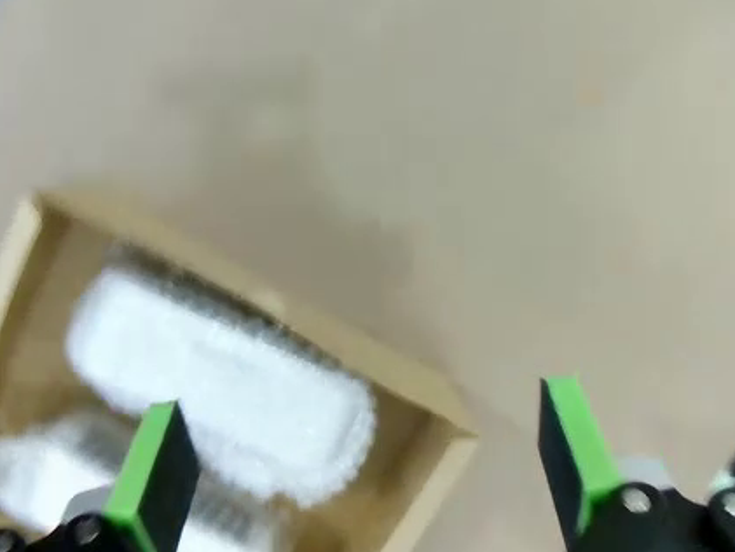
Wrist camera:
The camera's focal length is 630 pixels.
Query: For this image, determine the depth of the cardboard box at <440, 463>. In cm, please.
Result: It's roughly 29.6 centimetres from the lens.
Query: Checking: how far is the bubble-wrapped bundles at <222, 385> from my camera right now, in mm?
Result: It's roughly 292 millimetres from the lens.
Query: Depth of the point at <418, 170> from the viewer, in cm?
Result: The camera is 35.3 centimetres from the point at <418, 170>.
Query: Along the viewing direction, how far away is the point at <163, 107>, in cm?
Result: 33.4 centimetres, roughly.
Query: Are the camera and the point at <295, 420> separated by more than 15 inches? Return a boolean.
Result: false
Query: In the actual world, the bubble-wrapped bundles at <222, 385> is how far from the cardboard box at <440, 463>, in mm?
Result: Straight line: 110 millimetres.
